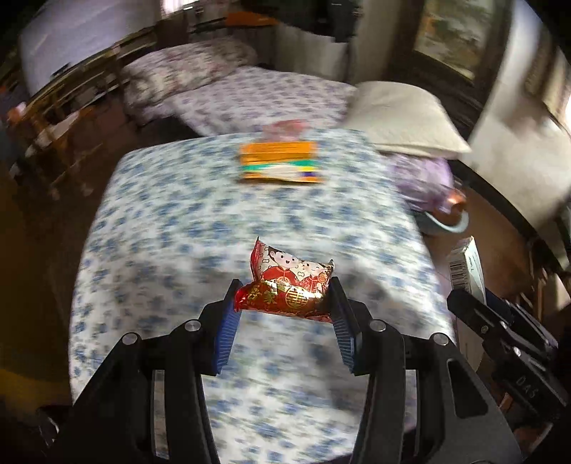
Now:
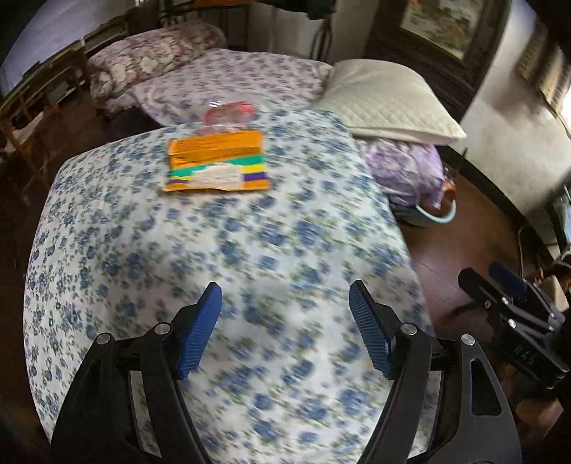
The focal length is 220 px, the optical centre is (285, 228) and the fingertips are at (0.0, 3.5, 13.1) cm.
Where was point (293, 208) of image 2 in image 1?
[335, 197]
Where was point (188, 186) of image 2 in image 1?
[263, 176]
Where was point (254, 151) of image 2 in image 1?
[309, 157]
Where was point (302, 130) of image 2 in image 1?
[339, 144]
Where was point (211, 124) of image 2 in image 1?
[271, 135]
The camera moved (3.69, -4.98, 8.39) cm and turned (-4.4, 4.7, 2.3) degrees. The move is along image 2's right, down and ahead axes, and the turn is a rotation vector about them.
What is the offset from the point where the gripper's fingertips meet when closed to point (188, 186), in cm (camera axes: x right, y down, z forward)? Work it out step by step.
Match in image 1: (263, 176)
Lens distortion: too large to triangulate
Depth by eye ≈ 19.6 cm
Right of the camera ≈ -9.4 cm
Down from the camera ≈ -4.1 cm
From the fingertips = (right, down, depth) − fingertips = (-9.4, -4.1, 19.6) − (0.0, 3.5, 13.1) = (-9.4, -7.6, 6.5) cm
Between the fingers? no
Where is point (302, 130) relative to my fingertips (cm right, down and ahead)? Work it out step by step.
Match in image 1: (339, 144)
Lens distortion: too large to triangulate
Depth by eye ≈ 28.3 cm
Right of the camera ≈ 2.2 cm
Down from the camera ≈ -13.6 cm
From the fingertips = (right, down, depth) − fingertips = (2.2, -13.6, 28.3) − (0.0, 3.5, 13.1) = (2.2, -17.1, 15.2) cm
Between the fingers? no
